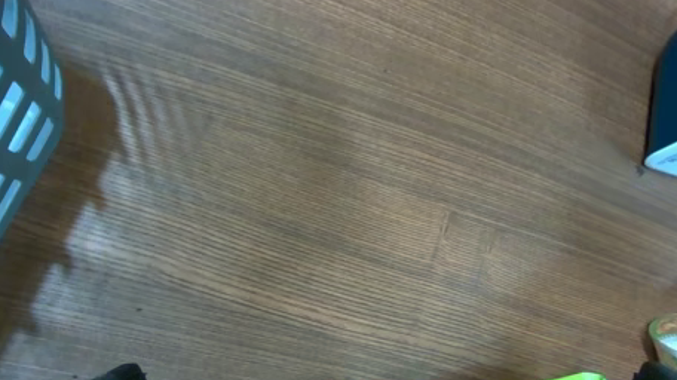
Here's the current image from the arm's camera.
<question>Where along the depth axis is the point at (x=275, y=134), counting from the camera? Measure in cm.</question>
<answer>31.1 cm</answer>
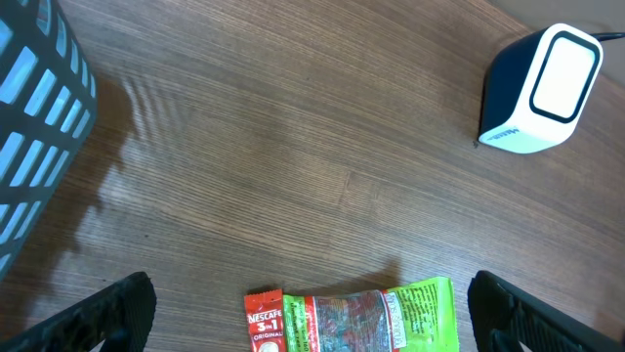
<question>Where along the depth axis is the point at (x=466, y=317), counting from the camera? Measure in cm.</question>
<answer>35.5 cm</answer>
